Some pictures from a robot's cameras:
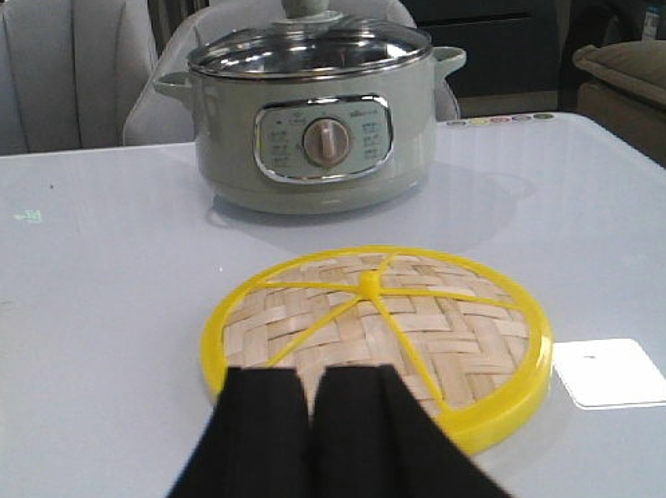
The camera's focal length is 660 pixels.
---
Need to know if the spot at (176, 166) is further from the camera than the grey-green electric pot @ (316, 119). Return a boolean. True
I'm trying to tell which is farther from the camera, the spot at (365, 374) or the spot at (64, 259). spot at (64, 259)
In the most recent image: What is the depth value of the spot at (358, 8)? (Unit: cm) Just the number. 102
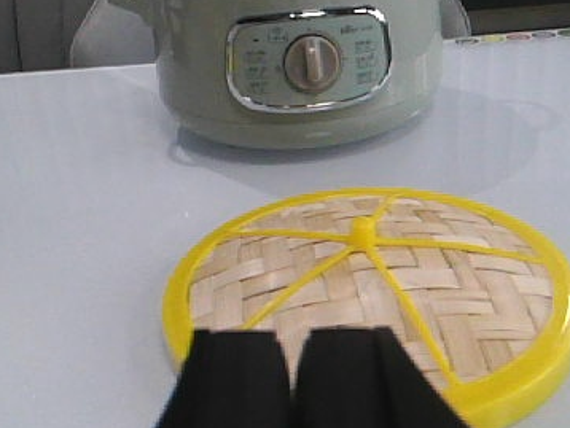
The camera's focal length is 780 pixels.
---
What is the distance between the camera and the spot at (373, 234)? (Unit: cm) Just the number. 43
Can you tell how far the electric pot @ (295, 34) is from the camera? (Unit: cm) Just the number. 55
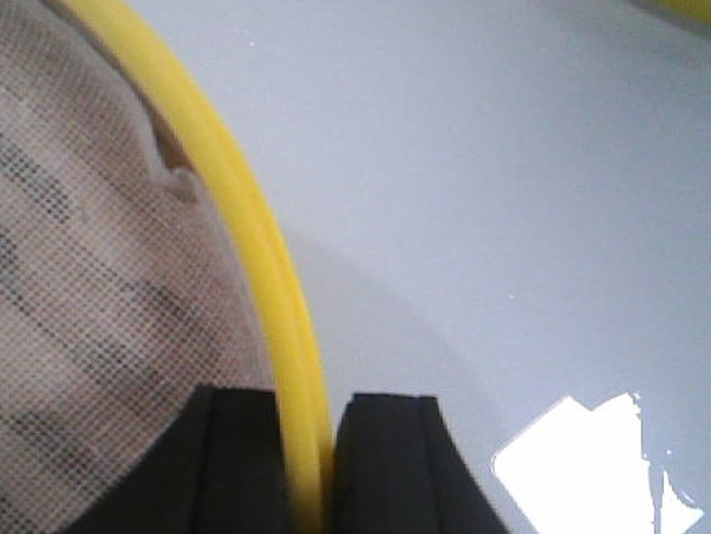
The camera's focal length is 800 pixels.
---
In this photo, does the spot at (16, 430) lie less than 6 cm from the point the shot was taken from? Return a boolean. False
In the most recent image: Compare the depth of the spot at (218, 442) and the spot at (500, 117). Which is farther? spot at (500, 117)
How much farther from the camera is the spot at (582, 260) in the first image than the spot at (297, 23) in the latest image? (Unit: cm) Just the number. 28
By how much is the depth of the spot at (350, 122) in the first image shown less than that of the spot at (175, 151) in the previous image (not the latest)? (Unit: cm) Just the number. 10
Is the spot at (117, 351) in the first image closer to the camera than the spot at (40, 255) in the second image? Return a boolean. True
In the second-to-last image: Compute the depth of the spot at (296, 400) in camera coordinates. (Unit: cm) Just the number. 10
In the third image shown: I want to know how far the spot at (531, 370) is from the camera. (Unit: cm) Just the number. 25
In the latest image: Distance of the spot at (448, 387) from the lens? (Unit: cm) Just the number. 24
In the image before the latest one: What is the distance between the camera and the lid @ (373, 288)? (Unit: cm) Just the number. 39
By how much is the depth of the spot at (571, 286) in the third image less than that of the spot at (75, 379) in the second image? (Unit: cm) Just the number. 15
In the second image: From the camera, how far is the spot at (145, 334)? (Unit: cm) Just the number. 44
